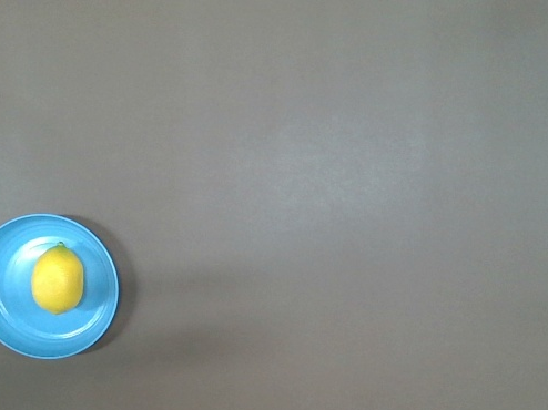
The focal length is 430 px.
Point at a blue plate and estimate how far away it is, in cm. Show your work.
Location: (36, 332)
Edges: (44, 214), (44, 358)
Apparent size = 358 - 214 = 144 px
True size ≈ 19.8 cm
Depth = focal length * true size / apparent size = 430 * 19.8 / 144 = 59.1 cm
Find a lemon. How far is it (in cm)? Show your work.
Location: (58, 274)
Edges: (36, 302), (79, 259)
Apparent size = sqrt((79 - 36)^2 + (302 - 259)^2) = 61 px
True size ≈ 7.5 cm
Depth = focal length * true size / apparent size = 430 * 7.5 / 61 = 52.9 cm
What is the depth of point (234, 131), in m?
0.58
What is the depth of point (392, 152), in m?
0.58
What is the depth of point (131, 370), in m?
0.61
